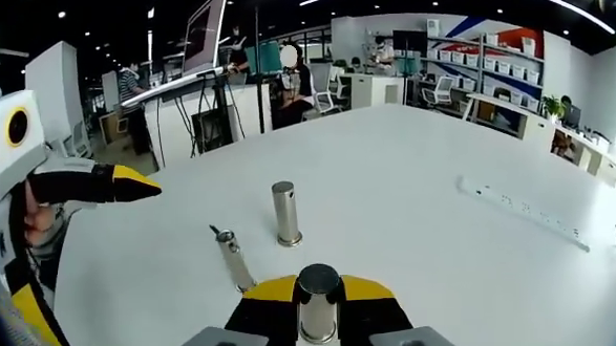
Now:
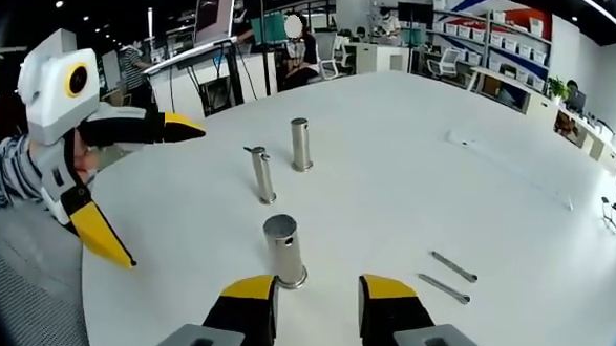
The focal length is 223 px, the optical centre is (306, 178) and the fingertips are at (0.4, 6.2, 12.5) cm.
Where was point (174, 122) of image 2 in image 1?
[125, 177]
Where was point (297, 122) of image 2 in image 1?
[280, 188]
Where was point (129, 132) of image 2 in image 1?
[79, 188]
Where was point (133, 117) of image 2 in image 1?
[81, 171]
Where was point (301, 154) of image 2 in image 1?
[287, 227]
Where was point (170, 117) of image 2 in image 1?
[122, 172]
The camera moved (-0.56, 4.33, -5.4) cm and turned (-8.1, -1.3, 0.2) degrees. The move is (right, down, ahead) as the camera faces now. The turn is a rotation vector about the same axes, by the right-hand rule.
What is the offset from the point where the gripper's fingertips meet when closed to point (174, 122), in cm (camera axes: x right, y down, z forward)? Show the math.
Match in image 1: (125, 177)
Lens distortion: too large to triangulate
Estimated depth ≈ 19.2 cm
Right of the camera ≈ -13.4 cm
Down from the camera ≈ -5.8 cm
From the fingertips = (right, down, depth) − fingertips = (-13.4, -5.8, 19.2) − (0.4, 6.2, 12.5) = (-13.8, -12.0, 6.7) cm
Is that point where the fingertips would close? no
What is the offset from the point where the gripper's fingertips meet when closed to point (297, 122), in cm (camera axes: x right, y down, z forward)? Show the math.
Match in image 1: (280, 188)
Lens distortion: too large to triangulate
Estimated depth ≈ 24.8 cm
Right of the camera ≈ -1.0 cm
Down from the camera ≈ -6.5 cm
From the fingertips = (right, down, depth) − fingertips = (-1.0, -6.5, 24.8) − (0.4, 6.2, 12.5) = (-1.4, -12.7, 12.3) cm
Is that point where the fingertips would close? no
